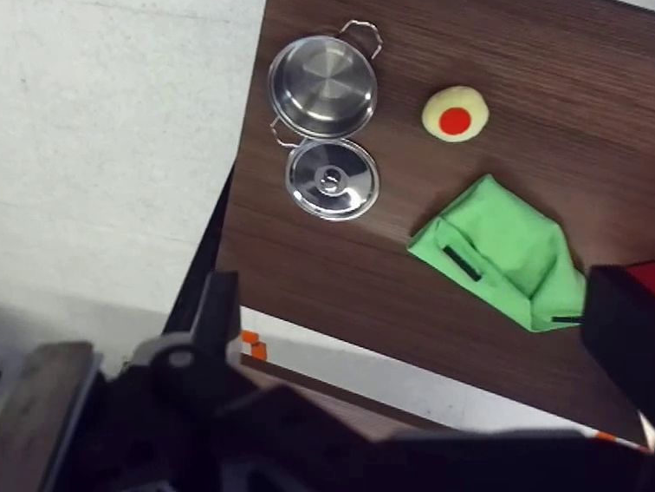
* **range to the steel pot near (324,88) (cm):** 61.3
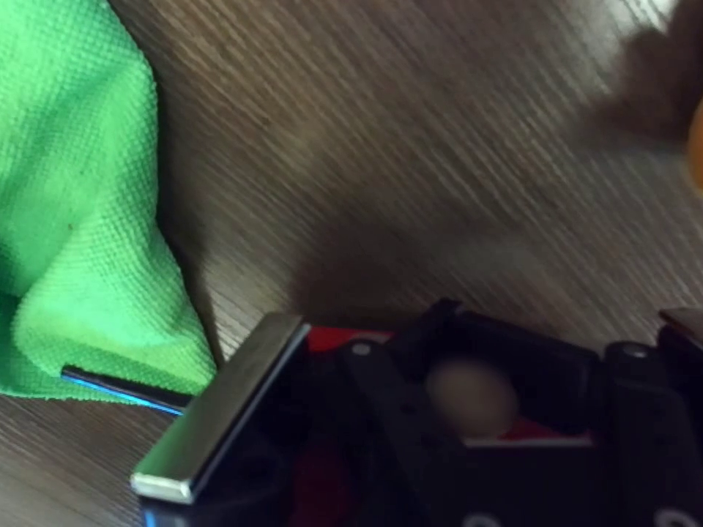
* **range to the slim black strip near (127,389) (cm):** 19.9
